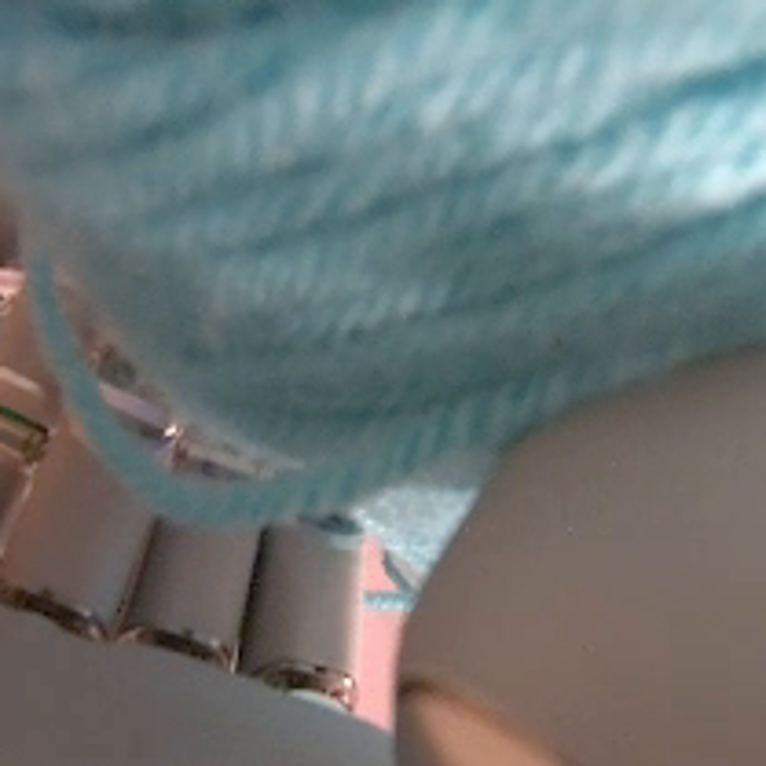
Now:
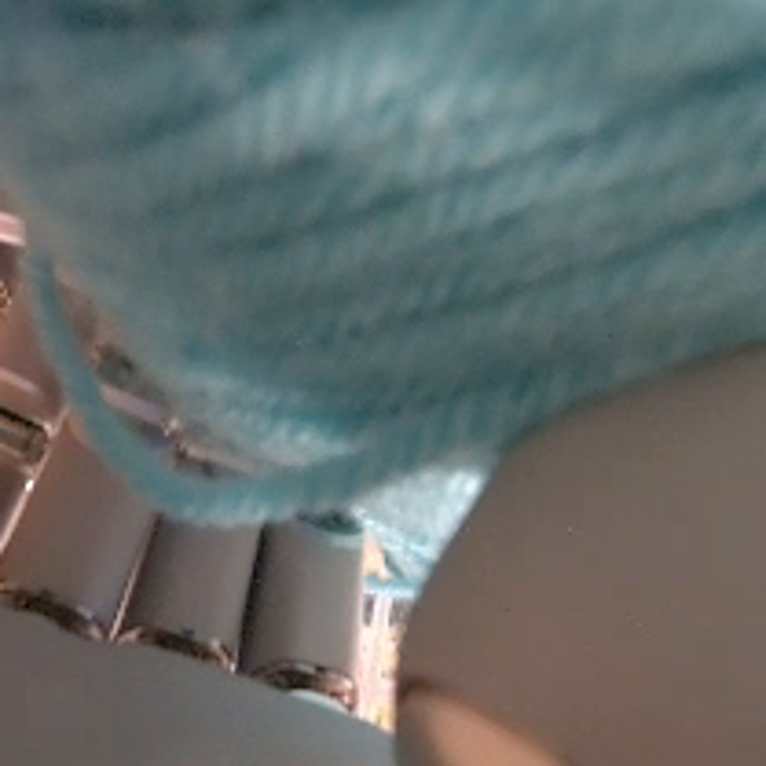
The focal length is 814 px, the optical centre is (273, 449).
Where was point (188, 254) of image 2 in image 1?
moved
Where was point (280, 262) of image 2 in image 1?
moved
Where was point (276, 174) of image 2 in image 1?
moved
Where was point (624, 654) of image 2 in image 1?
moved
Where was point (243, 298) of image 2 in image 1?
moved
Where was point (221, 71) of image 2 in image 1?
moved
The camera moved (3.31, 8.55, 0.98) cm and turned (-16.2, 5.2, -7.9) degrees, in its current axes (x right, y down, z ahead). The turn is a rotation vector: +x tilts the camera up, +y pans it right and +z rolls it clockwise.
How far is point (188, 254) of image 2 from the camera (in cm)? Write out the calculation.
Match in image 1: it moved, so can't triangulate
Estimated depth ≈ 7.3 cm
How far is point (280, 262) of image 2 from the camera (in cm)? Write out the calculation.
Match in image 1: it moved, so can't triangulate
Estimated depth ≈ 7.0 cm
